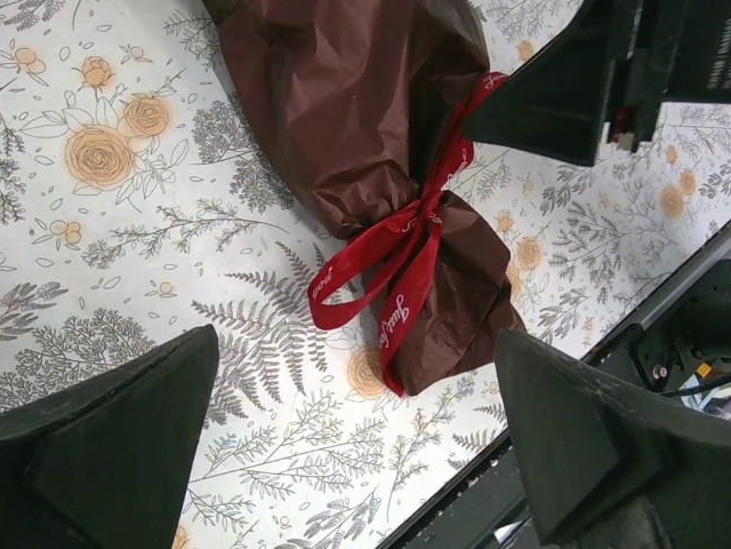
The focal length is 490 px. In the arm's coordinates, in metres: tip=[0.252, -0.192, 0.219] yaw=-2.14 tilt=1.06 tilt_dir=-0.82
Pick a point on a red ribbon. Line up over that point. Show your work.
Red ribbon: pixel (391, 239)
Going straight down, the gripper lands at: (236, 344)
Gap right in the picture ≈ 0.095 m
Gap up in the picture ≈ 0.073 m
Picture right, in the arm's axes = (cos(yaw), sin(yaw)) = (cos(-2.14), sin(-2.14)) = (-0.539, -0.842)
Picture up, in the arm's axes = (-sin(yaw), cos(yaw)) = (0.842, -0.539)
Move = gap right · picture right + gap up · picture up = 0.095 · (-0.539, -0.842) + 0.073 · (0.842, -0.539) = (0.010, -0.119) m
New position = tip + move = (0.252, -0.192) + (0.010, -0.119) = (0.262, -0.311) m
Length of the move = √(0.010² + (-0.119)²) = 0.119 m
Lined up before moving (within 0.02 m)? 0.119 ≥ 0.02, so no
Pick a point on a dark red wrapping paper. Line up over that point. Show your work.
Dark red wrapping paper: pixel (356, 71)
Going straight down, the gripper lands at: (236, 344)
Gap right in the picture ≈ 0.053 m
Gap up in the picture ≈ 0.171 m
Picture right, in the arm's axes = (cos(yaw), sin(yaw)) = (cos(-2.14), sin(-2.14)) = (-0.539, -0.842)
Picture up, in the arm's axes = (-sin(yaw), cos(yaw)) = (0.842, -0.539)
Move = gap right · picture right + gap up · picture up = 0.053 · (-0.539, -0.842) + 0.171 · (0.842, -0.539) = (0.115, -0.137) m
New position = tip + move = (0.252, -0.192) + (0.115, -0.137) = (0.367, -0.329) m
Length of the move = √(0.115² + (-0.137)²) = 0.179 m
Lined up before moving (within 0.02 m)? 0.179 ≥ 0.02, so no
